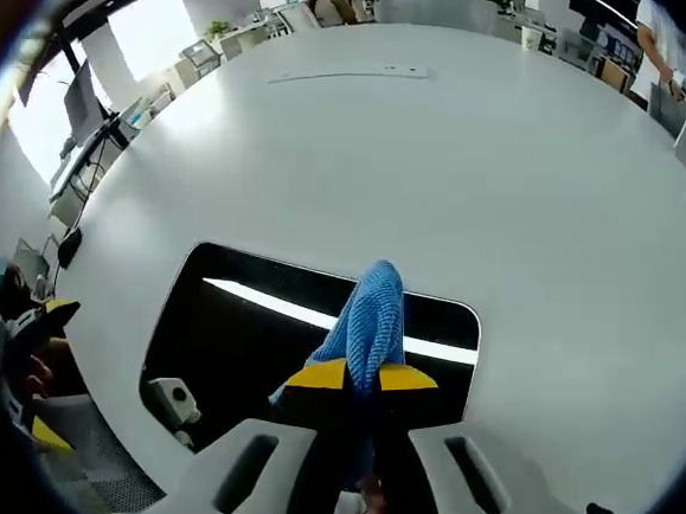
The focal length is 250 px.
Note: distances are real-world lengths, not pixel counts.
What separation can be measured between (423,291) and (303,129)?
0.725ft

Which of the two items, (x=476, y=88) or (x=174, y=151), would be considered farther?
(x=174, y=151)

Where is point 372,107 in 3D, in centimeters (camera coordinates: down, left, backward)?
(-18.0, -3.5, -25.9)

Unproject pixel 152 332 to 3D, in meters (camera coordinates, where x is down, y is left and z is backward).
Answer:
(0.066, 0.166, -0.163)

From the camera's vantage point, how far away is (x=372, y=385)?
0.286 ft

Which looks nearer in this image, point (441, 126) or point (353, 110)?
point (441, 126)

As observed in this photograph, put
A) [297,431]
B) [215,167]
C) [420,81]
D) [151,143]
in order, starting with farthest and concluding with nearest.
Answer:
1. [151,143]
2. [420,81]
3. [215,167]
4. [297,431]

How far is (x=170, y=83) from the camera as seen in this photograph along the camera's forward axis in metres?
2.50

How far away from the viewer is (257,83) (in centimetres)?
38.9

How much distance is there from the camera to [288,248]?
0.578 feet

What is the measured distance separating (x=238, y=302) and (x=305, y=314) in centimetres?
5.0

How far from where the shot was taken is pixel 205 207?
221 mm

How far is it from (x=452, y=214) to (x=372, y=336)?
0.382ft

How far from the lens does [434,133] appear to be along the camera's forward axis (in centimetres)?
21.8

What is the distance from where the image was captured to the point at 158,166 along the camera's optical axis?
0.999ft

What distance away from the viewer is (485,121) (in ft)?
0.73

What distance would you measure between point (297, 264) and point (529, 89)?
1.566 ft

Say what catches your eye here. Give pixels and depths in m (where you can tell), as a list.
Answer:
- cleaning cloth (366, 319): 0.100 m
- mirror (239, 342)
